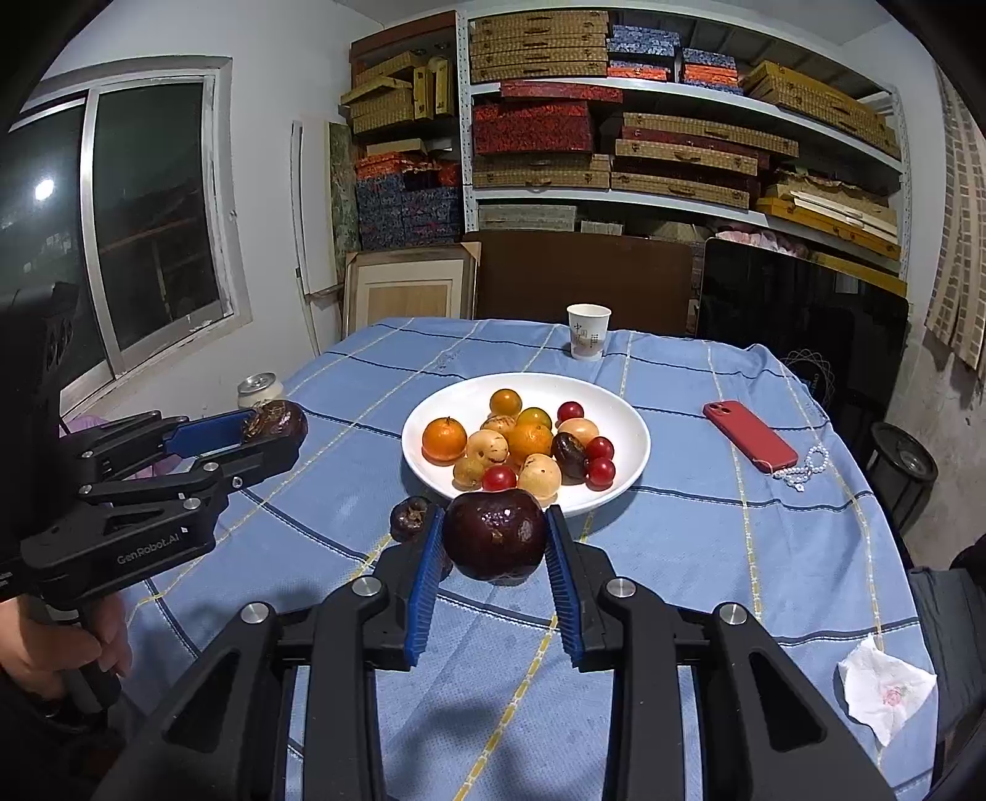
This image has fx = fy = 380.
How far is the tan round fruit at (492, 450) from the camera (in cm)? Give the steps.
Physical size ≈ 4.1 cm
Edges: (470, 436), (506, 459)
Size in pixels = √((506 - 470)² + (459 - 436)²) = 43 px
Depth = focal length × physical size / size in pixels = 380 × 4.1 / 43 = 36.2 cm
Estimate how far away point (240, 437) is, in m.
0.177
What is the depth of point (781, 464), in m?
0.352
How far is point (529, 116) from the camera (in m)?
1.011
